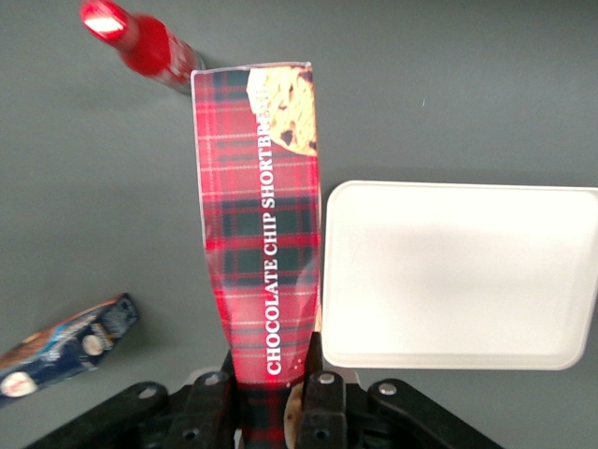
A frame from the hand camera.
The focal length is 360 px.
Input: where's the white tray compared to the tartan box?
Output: the white tray is to the right of the tartan box.
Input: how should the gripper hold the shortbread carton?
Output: gently, without crushing it
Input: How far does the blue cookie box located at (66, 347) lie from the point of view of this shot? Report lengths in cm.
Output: About 36.5 centimetres.
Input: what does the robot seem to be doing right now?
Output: picking up or moving a carton
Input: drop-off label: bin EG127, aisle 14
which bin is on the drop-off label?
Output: the label says bin EG127.
